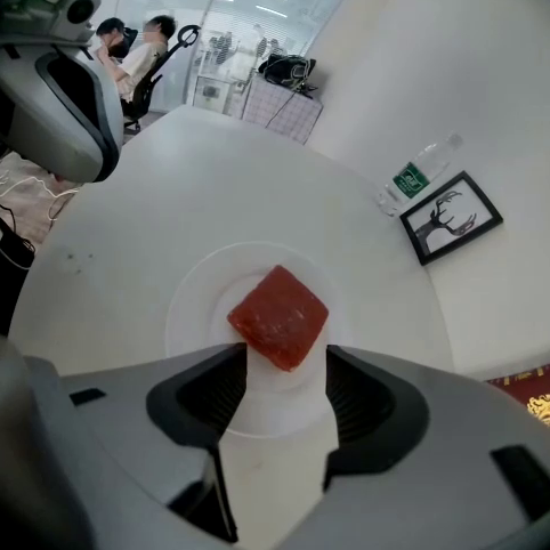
- the meat seen at (281, 318), width
Answer in metres.
- Around 0.059m.
- What's the straight distance from the white plate seen at (281, 404) over to the meat seen at (281, 318) in metres?
- Around 0.065m.
